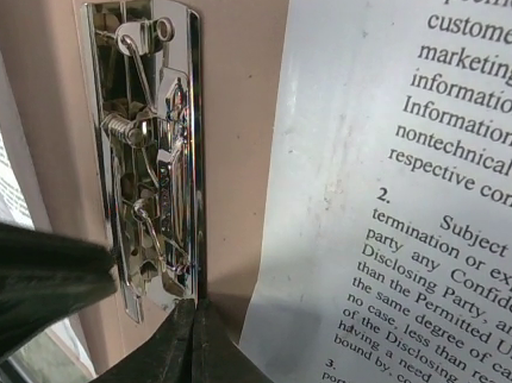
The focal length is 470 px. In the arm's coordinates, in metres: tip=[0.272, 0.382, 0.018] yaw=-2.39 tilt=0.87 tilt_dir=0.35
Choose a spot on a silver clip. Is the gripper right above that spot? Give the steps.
Silver clip: pixel (144, 50)
Where the gripper would land: (201, 308)
Gap right in the image ≈ -0.019 m
Gap up in the image ≈ 0.075 m
Image right, in the arm's axes = (cos(yaw), sin(yaw)) = (cos(-2.39), sin(-2.39)) = (-0.731, -0.683)
Image up, in the arm's axes = (-sin(yaw), cos(yaw)) = (0.683, -0.731)
Move = gap right × image right + gap up × image up = -0.019 × (-0.731, -0.683) + 0.075 × (0.683, -0.731) = (0.065, -0.042) m
Goal = tip + move = (0.272, 0.382) + (0.065, -0.042) = (0.337, 0.340) m
Distance to move = √(0.065² + (-0.042)²) = 0.077 m
Lined up (within 0.02 m)? 0.077 ≥ 0.02, so no
